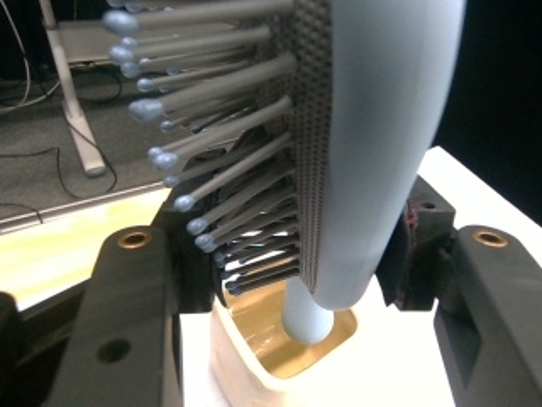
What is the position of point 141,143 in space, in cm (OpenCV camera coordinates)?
(-53.0, -24.6, 150.1)

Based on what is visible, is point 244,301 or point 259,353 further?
point 259,353

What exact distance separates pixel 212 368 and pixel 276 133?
258 mm

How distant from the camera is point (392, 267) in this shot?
95 mm

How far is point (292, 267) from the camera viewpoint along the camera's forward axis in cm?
9.7

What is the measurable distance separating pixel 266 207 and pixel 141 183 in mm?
1349

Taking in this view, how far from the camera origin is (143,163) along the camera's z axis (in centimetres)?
141.8

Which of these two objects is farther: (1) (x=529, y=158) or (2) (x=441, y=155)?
(1) (x=529, y=158)

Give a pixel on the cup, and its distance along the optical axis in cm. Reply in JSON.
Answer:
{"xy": [254, 375], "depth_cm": 19.7}

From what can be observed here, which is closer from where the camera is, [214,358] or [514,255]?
[514,255]

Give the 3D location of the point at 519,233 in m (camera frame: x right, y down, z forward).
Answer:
(0.312, 0.037, 0.456)

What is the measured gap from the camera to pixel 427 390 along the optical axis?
30.9 cm

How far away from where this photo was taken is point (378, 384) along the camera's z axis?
1.010 feet

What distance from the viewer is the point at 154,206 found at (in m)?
0.430

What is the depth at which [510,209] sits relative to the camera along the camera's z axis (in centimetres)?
48.4

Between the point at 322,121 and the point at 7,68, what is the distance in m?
1.811

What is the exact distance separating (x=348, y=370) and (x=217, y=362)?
0.122m

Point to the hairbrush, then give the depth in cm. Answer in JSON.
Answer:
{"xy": [390, 128], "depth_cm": 5.6}

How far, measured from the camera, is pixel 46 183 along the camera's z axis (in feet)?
4.178
